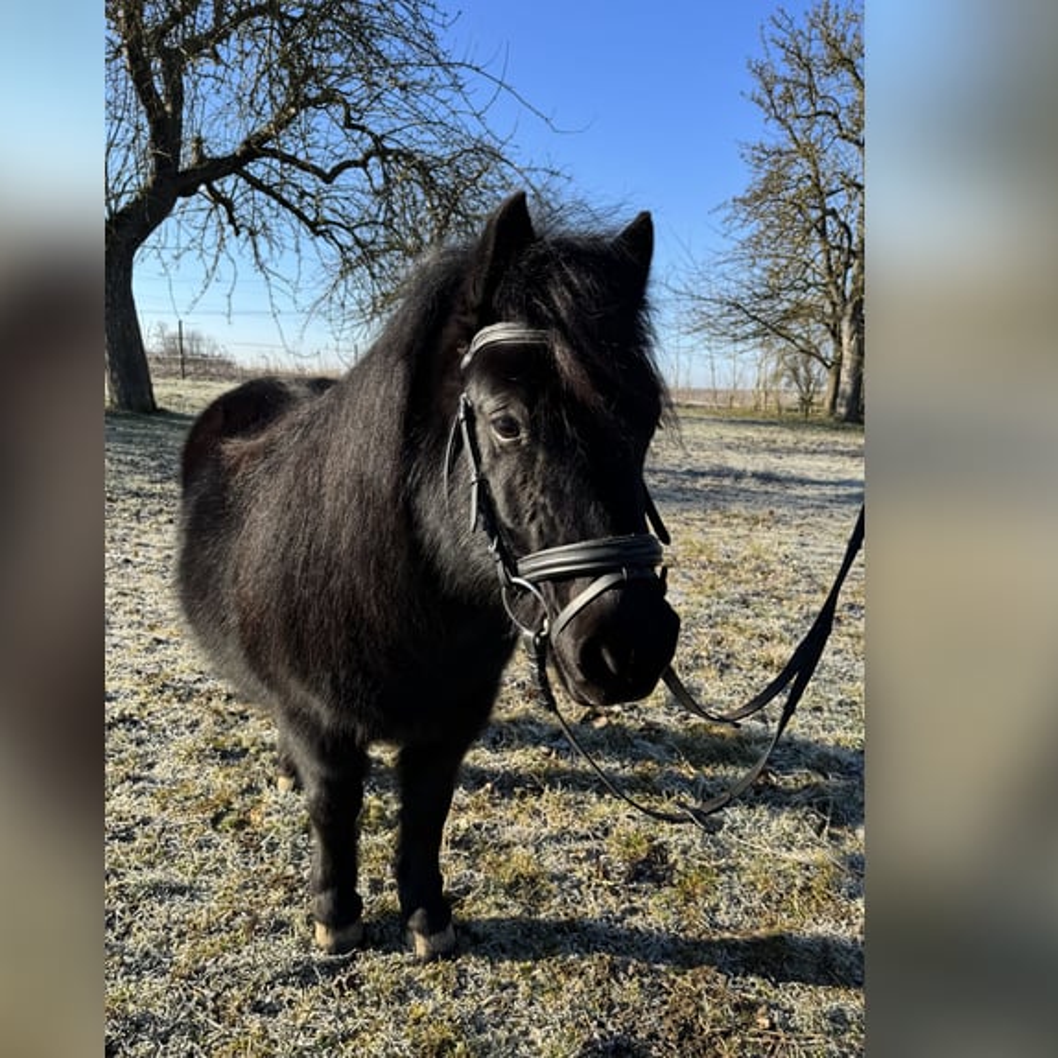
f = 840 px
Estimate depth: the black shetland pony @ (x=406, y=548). Around 112.6 centimetres
